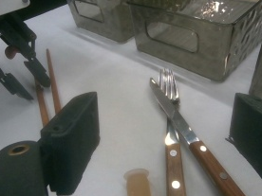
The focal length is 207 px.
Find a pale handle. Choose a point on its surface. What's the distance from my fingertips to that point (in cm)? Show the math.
Where the fingertips would meet: pixel (162, 103), depth ≈ 11.2 cm
Pale handle: pixel (138, 186), depth ≈ 15.8 cm
Forward = object depth - fingertip depth = 15.8 - 11.2 = 4.6 cm
Right of the fingertips ≈ -1.5 cm
Down from the fingertips ≈ 6.7 cm
Straight-line distance = sqrt(forward^2 + right^2 + down^2) = sqrt(4.6^2 + (-1.5)^2 + 6.7^2) = 8.3 cm
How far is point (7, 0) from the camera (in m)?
0.20
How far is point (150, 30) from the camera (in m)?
0.28
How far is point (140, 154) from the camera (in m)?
0.20
